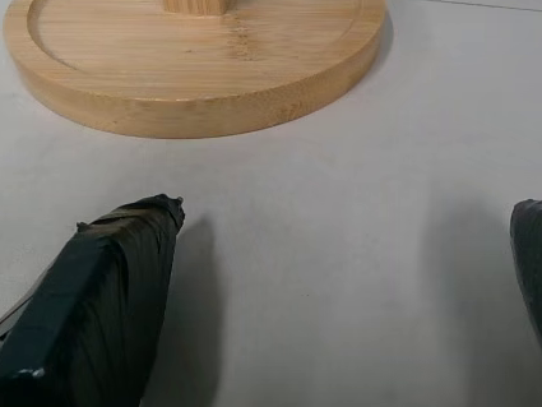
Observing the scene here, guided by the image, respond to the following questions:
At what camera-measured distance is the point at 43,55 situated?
155 millimetres

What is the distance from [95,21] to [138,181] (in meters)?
0.075

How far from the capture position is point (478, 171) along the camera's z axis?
132 millimetres

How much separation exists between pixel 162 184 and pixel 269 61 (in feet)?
0.166

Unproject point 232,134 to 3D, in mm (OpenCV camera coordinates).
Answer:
(-11, -20, 148)

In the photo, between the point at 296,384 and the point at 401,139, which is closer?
the point at 296,384

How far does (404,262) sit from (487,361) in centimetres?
2.7

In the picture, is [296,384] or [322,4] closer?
[296,384]

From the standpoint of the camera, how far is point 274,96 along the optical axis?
0.468 feet

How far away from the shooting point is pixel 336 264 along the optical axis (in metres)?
0.113

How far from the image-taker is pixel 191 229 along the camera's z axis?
0.402 feet

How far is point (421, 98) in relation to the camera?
15.8 centimetres

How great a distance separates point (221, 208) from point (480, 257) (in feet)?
0.205

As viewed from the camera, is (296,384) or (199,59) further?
(199,59)

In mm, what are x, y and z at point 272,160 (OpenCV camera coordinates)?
(0, -12, 140)

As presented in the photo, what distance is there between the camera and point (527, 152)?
13.7cm

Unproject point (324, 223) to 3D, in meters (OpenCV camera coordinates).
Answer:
(0.013, 0.005, 0.122)

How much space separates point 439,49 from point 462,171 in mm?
69

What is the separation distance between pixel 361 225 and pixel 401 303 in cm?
2.2

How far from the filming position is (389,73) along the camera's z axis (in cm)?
16.9

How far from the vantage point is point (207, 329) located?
10.2 centimetres
